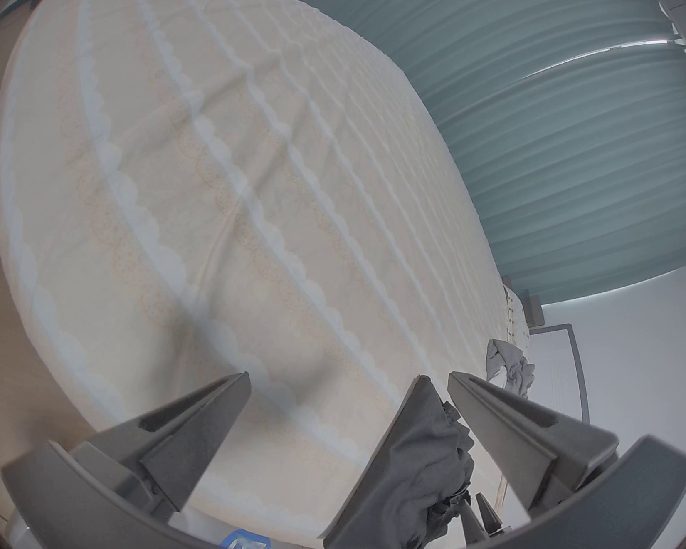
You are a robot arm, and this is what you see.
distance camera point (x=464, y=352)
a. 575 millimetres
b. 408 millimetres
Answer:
b. 408 millimetres
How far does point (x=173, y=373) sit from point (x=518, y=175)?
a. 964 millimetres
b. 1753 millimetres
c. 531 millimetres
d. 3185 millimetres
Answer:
b. 1753 millimetres
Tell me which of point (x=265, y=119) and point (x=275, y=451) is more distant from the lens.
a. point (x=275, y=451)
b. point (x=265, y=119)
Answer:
b. point (x=265, y=119)
